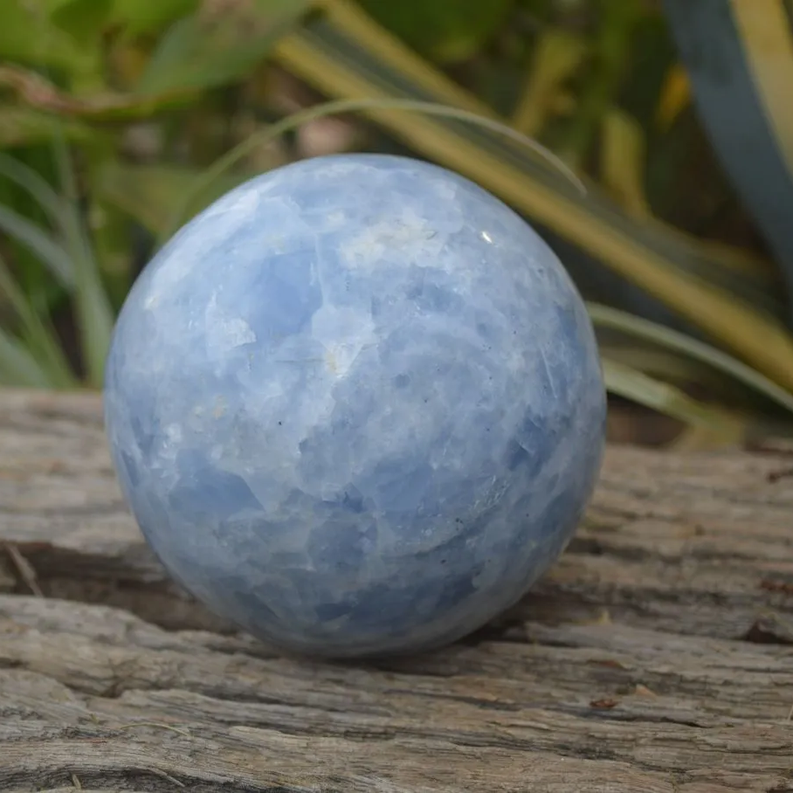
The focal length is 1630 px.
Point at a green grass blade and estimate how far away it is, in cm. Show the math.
Location: (348, 108)
Opposite edges: (187, 191), (551, 152)
Size in pixels = sqrt((551 - 187)**2 + (191 - 152)**2) = 366 px
Real size ~ 9.3 cm
Distance = focal length * real size / size in pixels = 1630 * 9.3 / 366 = 41.4 cm
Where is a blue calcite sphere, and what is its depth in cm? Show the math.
Location: (355, 405)
Opposite edges: (283, 169), (430, 645)
Size in pixels = sqrt((430 - 283)**2 + (645 - 169)**2) = 498 px
Real size ~ 10.5 cm
Distance = focal length * real size / size in pixels = 1630 * 10.5 / 498 = 34.4 cm
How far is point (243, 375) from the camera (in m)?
0.34
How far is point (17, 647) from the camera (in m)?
0.39
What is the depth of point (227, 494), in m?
0.34
